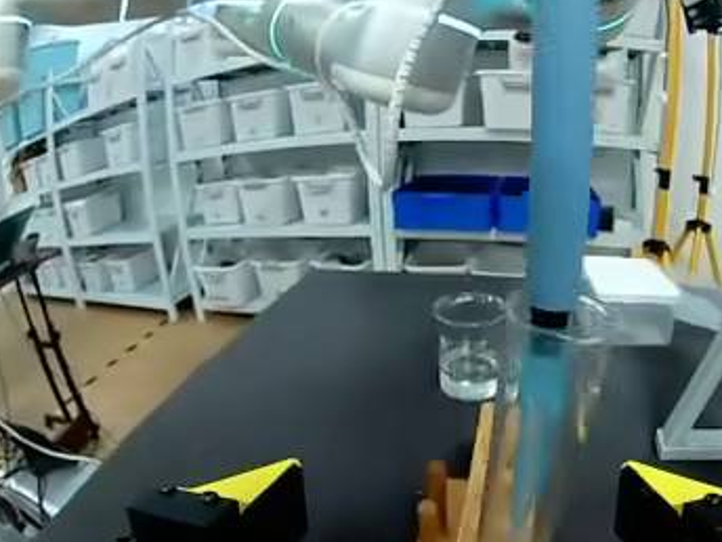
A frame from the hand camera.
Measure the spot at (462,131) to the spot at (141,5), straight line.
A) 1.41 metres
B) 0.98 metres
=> A
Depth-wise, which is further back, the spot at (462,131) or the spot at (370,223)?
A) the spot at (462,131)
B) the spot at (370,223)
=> B
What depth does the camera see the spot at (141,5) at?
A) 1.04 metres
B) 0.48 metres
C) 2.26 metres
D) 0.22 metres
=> B
